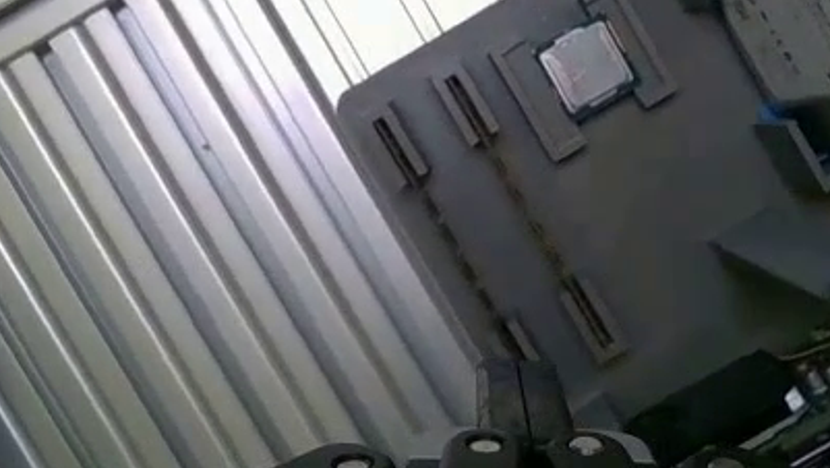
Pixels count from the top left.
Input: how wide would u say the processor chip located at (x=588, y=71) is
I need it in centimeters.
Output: 3.4 centimetres.
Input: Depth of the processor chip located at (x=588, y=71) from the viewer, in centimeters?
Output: 35.9 centimetres.
